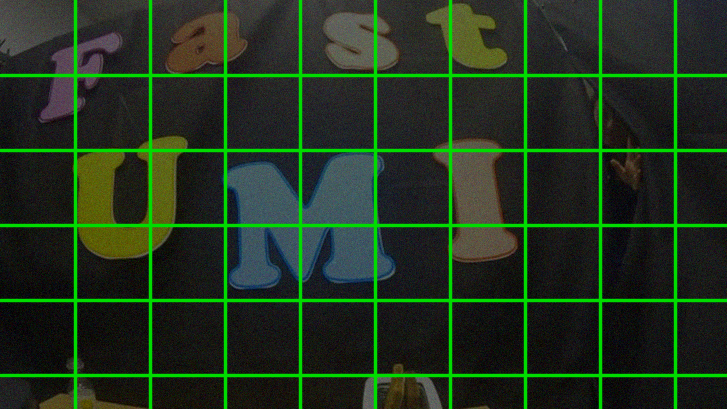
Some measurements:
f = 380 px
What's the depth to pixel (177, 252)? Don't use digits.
thirty-one inches

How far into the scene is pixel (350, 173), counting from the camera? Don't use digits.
thirty-four inches

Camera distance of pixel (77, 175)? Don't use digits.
thirty-one inches

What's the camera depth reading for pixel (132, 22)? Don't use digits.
thirty-seven inches

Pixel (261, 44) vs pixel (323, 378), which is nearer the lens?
pixel (323, 378)

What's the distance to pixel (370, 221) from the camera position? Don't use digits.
thirty-three inches

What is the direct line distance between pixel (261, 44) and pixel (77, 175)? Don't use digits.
twenty-six inches

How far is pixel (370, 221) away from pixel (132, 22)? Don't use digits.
forty-two inches

